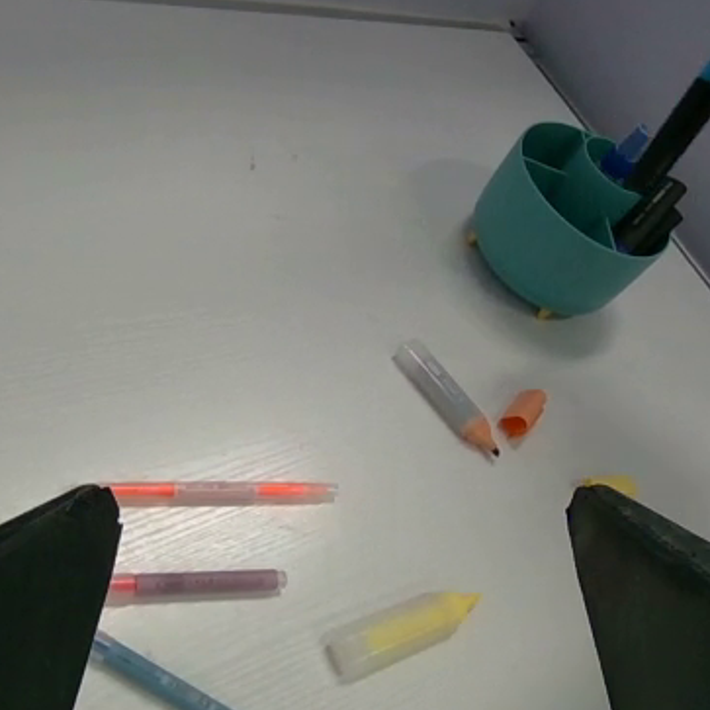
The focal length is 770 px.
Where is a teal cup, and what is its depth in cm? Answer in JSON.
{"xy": [546, 210], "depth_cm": 56.9}
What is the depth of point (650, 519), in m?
0.119
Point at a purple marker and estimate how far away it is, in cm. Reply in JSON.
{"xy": [263, 581], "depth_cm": 41.2}
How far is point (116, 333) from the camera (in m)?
0.458
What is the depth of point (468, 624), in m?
0.461
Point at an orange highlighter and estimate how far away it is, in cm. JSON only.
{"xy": [415, 360], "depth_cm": 55.3}
